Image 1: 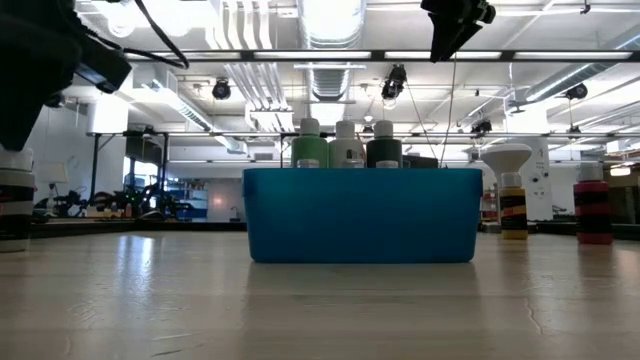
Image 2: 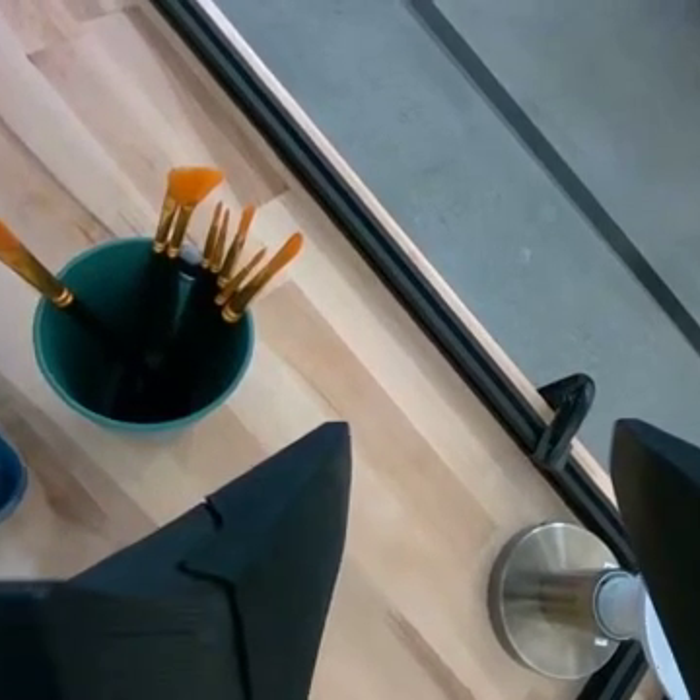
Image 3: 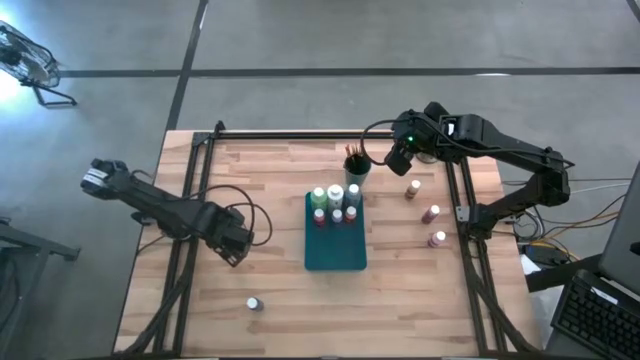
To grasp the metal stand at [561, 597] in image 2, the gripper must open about 99 mm.
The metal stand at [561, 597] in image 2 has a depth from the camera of 398 mm.
